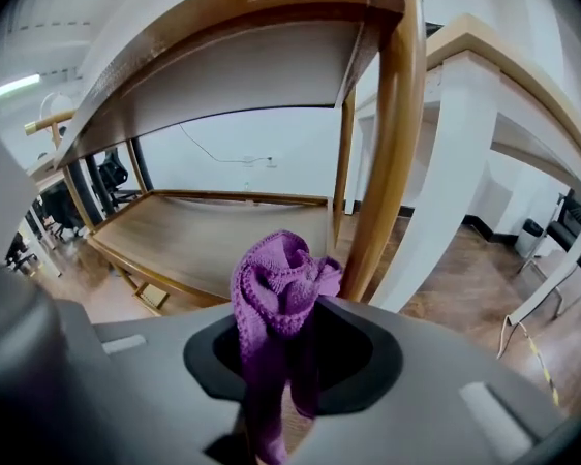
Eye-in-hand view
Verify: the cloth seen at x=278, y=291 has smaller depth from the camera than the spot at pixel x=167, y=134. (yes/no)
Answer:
Yes.
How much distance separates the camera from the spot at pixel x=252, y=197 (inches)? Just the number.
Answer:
14.2
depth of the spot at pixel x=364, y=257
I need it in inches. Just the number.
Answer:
3.5
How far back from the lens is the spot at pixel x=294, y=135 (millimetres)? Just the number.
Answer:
890
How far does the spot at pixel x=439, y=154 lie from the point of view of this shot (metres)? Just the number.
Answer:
0.112
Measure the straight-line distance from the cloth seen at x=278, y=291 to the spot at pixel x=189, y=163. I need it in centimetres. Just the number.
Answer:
154.8
